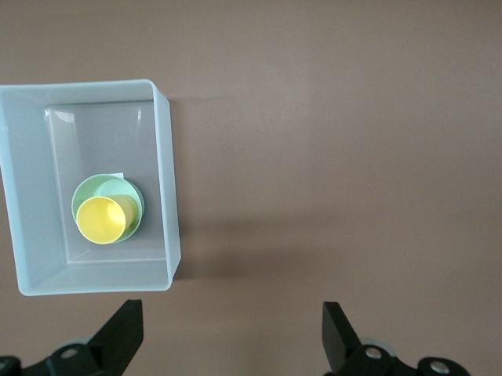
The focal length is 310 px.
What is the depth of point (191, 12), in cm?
51.3
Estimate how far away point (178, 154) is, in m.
0.55
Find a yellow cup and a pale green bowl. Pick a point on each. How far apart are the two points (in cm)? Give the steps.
Yellow cup: at (103, 220), depth ≈ 50.0 cm
Pale green bowl: at (132, 193), depth ≈ 55.8 cm
Gap across the image ≈ 5.0 cm
Depth gap = 55.8 − 50.0 = 5.8 cm
Total distance = √(gap across the image² + depth gap²) = √(5.0² + 5.8²) = 7.7 cm
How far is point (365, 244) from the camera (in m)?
0.57
